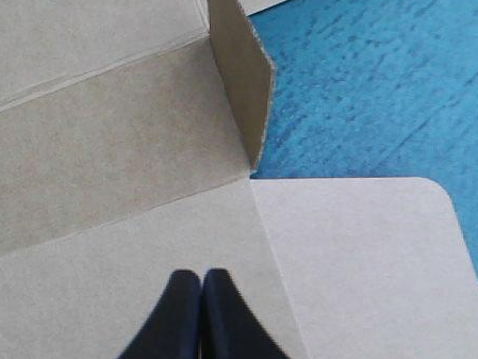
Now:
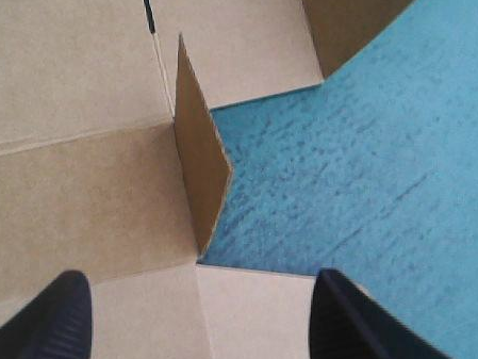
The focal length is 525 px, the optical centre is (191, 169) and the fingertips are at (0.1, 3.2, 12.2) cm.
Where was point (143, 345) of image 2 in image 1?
[205, 263]
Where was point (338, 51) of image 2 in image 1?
out of view
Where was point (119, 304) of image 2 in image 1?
[176, 225]
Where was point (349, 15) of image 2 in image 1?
out of view
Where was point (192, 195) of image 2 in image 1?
[237, 109]
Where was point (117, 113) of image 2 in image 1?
[149, 36]
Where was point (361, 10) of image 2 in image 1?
out of view
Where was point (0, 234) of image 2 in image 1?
[50, 174]
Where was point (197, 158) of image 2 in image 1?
[238, 66]
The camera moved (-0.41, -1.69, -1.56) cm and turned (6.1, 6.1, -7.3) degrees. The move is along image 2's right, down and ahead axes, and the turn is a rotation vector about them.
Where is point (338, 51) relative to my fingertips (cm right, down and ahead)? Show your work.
In image 1: out of view, so can't triangulate
Depth ≈ 33.0 cm
Right of the camera = (x - centre x) · depth / focal length = (338 - 191) · 33.0 / 525 = 9.2 cm
Down from the camera = (y - centre y) · depth / focal length = (51 - 169) · 33.0 / 525 = -7.4 cm
From the fingertips = (right, down, depth) - fingertips = (9.2, -7.4, 33.0) - (0.1, 3.2, 12.2) = (9.1, -10.6, 20.8) cm
Would closing now pinch that exact spot? no
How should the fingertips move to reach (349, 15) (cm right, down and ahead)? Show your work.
In image 1: out of view, so can't triangulate
Depth ≈ 30.7 cm
Right of the camera = (x - centre x) · depth / focal length = (349 - 191) · 30.7 / 525 = 9.2 cm
Down from the camera = (y - centre y) · depth / focal length = (15 - 169) · 30.7 / 525 = -9.0 cm
From the fingertips = (right, down, depth) - fingertips = (9.2, -9.0, 30.7) - (0.1, 3.2, 12.2) = (9.1, -12.2, 18.5) cm
Would closing now pinch that exact spot? no
